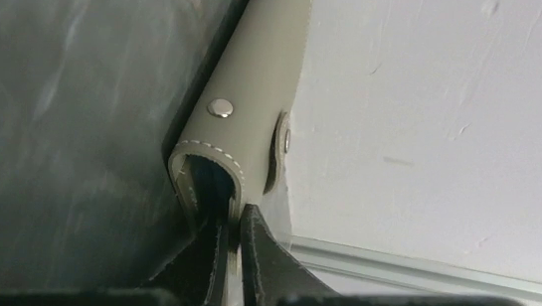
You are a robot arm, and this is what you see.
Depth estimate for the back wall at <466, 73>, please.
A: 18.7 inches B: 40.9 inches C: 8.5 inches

C

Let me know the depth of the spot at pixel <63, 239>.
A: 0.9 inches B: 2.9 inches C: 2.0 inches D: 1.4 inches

B

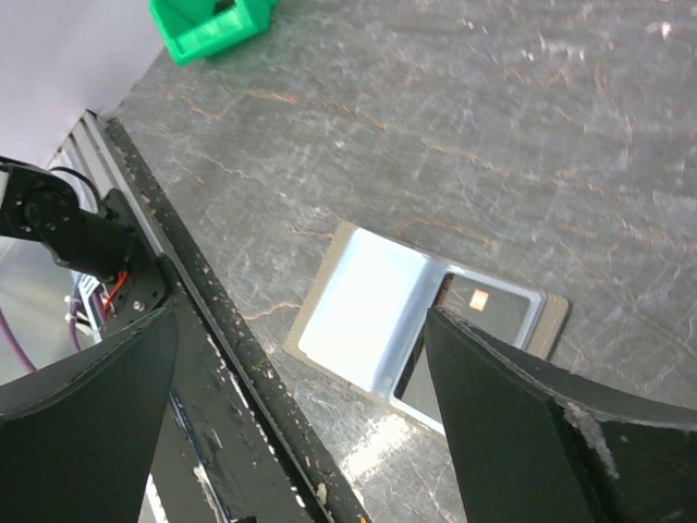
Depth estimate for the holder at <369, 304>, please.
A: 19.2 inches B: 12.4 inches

B

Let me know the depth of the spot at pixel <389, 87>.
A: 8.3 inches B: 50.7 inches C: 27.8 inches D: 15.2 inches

D

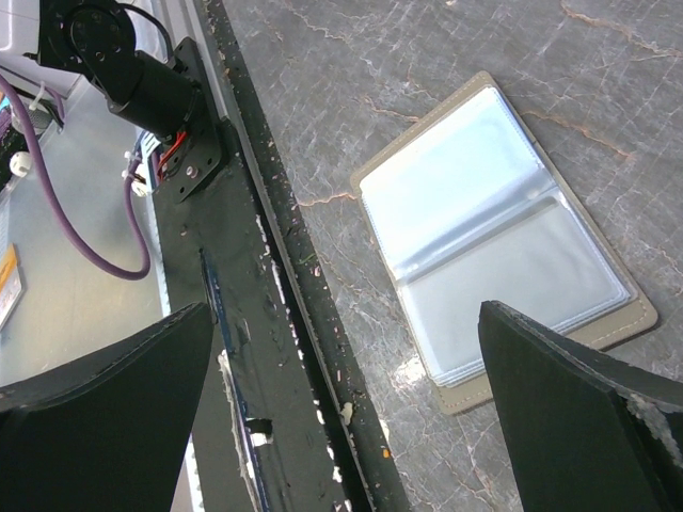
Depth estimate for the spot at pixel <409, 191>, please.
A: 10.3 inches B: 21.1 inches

A

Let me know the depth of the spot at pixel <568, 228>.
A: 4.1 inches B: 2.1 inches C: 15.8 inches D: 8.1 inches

D

